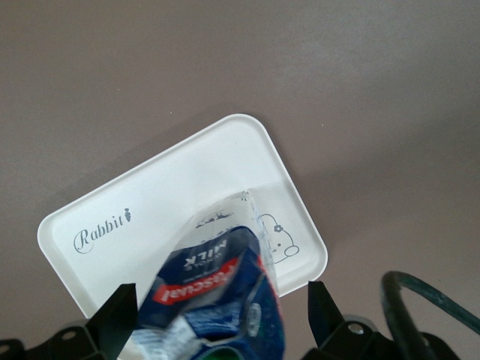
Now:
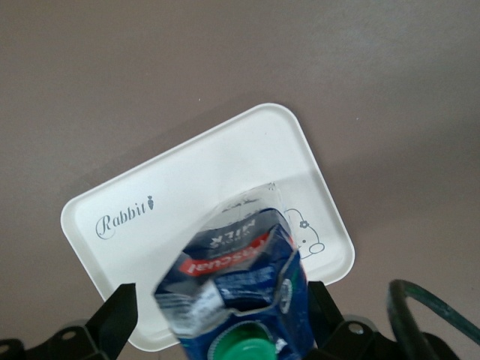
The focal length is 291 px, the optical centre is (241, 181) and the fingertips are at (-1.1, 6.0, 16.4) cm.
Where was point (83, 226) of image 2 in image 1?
[61, 241]
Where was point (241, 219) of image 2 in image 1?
[213, 237]
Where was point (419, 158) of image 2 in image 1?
[383, 160]
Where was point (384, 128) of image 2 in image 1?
[348, 133]
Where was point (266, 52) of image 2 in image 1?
[233, 66]
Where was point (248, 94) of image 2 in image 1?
[218, 106]
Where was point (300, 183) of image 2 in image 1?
[272, 189]
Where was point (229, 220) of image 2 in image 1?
[203, 238]
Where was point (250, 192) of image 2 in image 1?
[223, 203]
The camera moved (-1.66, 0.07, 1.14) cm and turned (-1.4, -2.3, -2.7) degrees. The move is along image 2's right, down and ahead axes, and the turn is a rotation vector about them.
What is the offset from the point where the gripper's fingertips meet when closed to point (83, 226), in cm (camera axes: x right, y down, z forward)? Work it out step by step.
Same point in image 1: (61, 241)
Lens distortion: small
With the camera's turn undone = (61, 241) rotated by (1.4, 2.3, 2.7) degrees = (75, 224)
Shift in x = 75 - 83 = -8 px, too small to triangulate
Depth ≈ 34.6 cm
Right of the camera ≈ -19.0 cm
Down from the camera ≈ 5.4 cm
Offset = (right, down, depth) - fingertips = (-19.0, 5.4, 34.6) - (-1.1, 6.0, 16.4) = (-17.9, -0.6, 18.2) cm
Between the fingers? no
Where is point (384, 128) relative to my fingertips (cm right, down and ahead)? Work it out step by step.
Same point in image 1: (348, 133)
Lens distortion: small
With the camera's turn undone = (348, 133) rotated by (1.4, 2.3, 2.7) degrees = (364, 130)
Shift in x = 364 - 384 = -20 px
Pixels from centre = 364 - 241 = 123 px
Depth = (focal length · move right - pixels from centre · move ahead) / shift = (291 · (-1.66) - 123 · 1.14) / (-20) = (-483.06 - 140.22) / (-20) = -623.28 / (-20) = 31.2 cm
Right of the camera = (x - centre x) · depth / focal length = (384 - 241) · 31.2 / 291 = 15.3 cm
Down from the camera = (y - centre y) · depth / focal length = (128 - 181) · 31.2 / 291 = -5.7 cm
Offset = (right, down, depth) - fingertips = (15.3, -5.7, 31.2) - (-1.1, 6.0, 16.4) = (16.4, -11.7, 14.8) cm
Between the fingers? no
